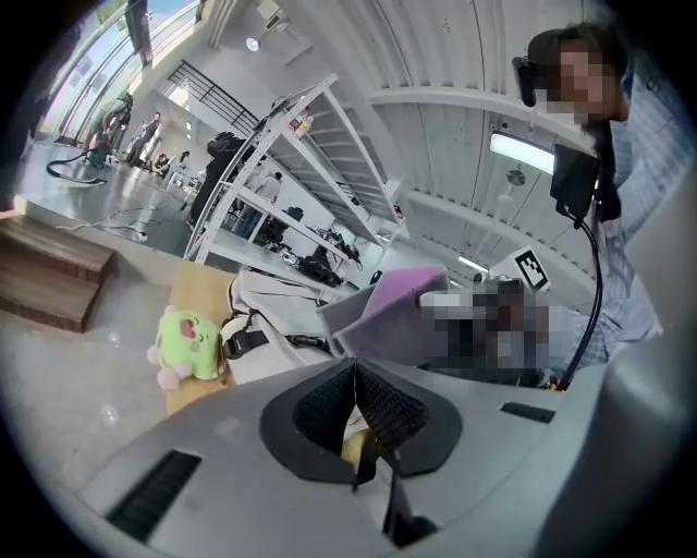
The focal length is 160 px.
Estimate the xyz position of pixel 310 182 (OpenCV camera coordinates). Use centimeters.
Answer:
(-38.6, -92.2, 142.1)

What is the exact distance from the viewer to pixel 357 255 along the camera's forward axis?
2.201 meters

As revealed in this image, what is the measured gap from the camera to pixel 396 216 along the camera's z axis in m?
2.205

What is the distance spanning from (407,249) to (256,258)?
14.270 feet

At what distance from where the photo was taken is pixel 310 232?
1284 mm

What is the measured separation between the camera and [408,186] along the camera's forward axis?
114.02 inches

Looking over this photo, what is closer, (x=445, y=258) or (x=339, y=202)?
(x=339, y=202)

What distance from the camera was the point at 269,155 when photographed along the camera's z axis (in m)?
1.177

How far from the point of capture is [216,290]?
1.178 feet

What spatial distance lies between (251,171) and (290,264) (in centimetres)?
99.2

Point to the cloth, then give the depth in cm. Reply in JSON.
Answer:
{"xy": [391, 310], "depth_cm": 18.4}

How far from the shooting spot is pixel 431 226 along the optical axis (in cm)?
378.4

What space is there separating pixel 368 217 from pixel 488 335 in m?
2.745

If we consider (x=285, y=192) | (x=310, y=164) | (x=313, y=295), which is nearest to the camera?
(x=313, y=295)

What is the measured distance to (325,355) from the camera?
0.698 feet

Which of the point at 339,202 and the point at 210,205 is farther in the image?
the point at 339,202

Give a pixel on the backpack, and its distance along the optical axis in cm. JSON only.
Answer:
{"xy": [272, 317], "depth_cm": 23.6}

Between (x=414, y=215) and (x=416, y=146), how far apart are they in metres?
1.872

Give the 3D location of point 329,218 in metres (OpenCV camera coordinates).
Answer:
(-0.649, -1.793, 4.687)
